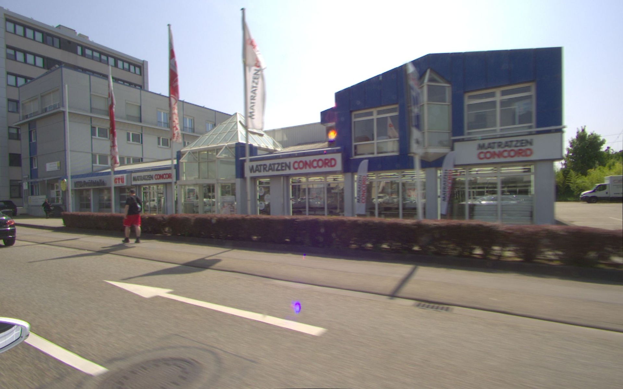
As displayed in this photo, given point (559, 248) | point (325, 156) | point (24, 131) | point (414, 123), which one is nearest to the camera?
point (559, 248)

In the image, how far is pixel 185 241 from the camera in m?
10.8

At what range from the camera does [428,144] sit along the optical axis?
524 inches

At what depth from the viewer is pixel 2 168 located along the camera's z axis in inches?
1561

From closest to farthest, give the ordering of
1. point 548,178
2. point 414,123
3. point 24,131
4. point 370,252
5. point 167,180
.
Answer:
1. point 414,123
2. point 370,252
3. point 548,178
4. point 167,180
5. point 24,131

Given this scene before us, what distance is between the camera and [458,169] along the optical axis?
13633 millimetres

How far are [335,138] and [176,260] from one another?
468 inches

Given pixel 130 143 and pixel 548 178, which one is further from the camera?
pixel 130 143

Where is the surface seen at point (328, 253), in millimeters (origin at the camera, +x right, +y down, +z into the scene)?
(426, 1290, 8098)

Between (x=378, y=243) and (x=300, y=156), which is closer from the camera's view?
(x=378, y=243)

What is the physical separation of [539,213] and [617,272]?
7.57 meters

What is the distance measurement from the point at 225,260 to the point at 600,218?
2193 centimetres

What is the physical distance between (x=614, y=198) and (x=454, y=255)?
4175cm

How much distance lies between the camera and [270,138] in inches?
916

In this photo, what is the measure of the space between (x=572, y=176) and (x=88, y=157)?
62.8 m

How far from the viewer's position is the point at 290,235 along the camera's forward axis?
894 centimetres

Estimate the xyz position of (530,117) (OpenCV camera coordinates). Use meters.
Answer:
(8.66, -3.15, 12.61)

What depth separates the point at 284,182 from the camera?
59.3ft

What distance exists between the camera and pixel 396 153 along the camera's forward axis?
1498 cm

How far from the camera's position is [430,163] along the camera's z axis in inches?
549

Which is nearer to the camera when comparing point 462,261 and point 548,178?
point 462,261

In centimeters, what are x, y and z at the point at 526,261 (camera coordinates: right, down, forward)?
(424, 116, 630)

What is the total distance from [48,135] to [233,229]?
3501 cm
